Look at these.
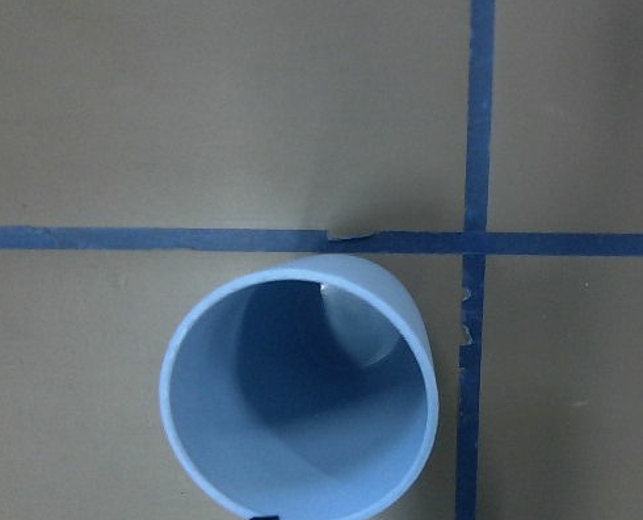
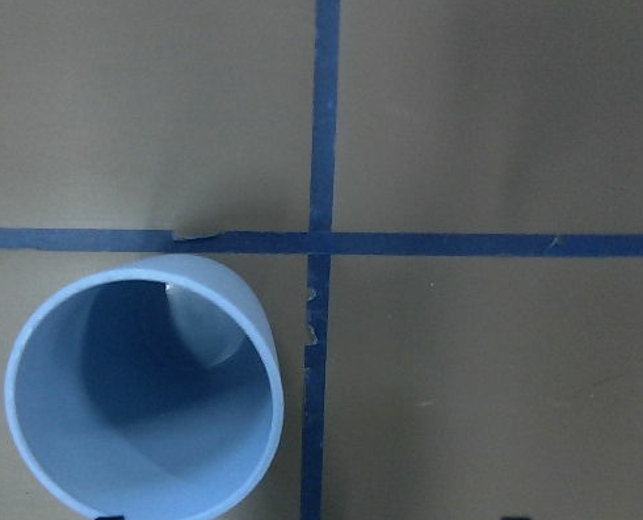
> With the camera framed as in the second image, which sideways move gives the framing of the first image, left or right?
Left
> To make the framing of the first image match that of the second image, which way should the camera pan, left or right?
Right
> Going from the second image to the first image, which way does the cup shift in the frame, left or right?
Right
